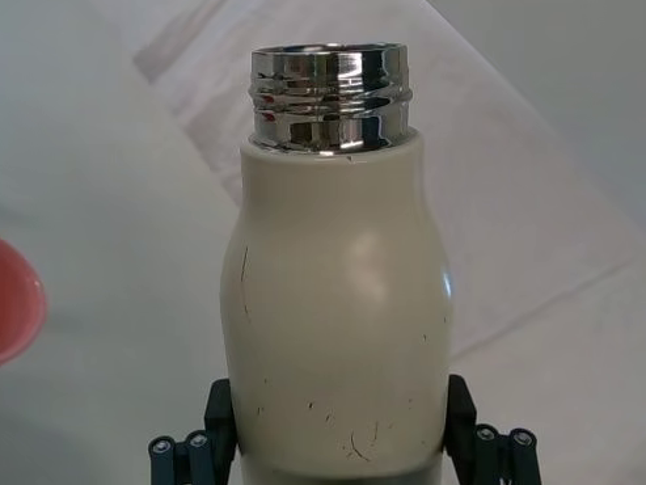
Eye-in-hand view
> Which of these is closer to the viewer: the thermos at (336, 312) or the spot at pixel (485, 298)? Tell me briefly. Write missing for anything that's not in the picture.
I'd say the thermos at (336, 312).
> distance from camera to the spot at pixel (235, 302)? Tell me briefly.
140 mm.
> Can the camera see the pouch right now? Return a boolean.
False
